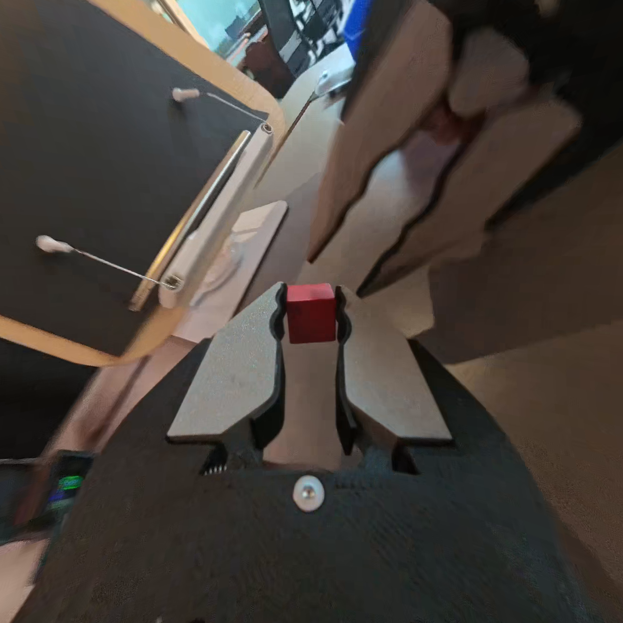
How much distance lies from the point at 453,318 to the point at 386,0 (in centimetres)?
14.3

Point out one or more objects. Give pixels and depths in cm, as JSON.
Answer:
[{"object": "small red cube", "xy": [310, 313], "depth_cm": 13.3}, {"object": "grey table", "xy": [546, 397], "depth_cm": 11.7}]

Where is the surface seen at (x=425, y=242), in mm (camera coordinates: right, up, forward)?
(51, 30, 116)

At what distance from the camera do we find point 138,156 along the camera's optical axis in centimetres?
23.1

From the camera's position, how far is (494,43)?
9.1 centimetres

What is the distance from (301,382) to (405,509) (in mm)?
158

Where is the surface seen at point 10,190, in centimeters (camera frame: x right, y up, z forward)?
(-22.1, 8.9, 19.2)

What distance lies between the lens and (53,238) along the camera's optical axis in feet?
0.637

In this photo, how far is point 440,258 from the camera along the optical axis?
184 mm

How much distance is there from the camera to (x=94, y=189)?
21.2 centimetres

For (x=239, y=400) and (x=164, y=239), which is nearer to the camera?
(x=239, y=400)

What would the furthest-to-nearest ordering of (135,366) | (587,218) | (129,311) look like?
(135,366)
(129,311)
(587,218)

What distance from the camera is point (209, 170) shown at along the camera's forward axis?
0.828 ft

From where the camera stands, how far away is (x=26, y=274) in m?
0.185

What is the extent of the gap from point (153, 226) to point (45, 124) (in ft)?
0.373

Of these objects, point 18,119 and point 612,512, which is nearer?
point 612,512

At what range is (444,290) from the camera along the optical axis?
171 mm

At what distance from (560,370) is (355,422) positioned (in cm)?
11.3
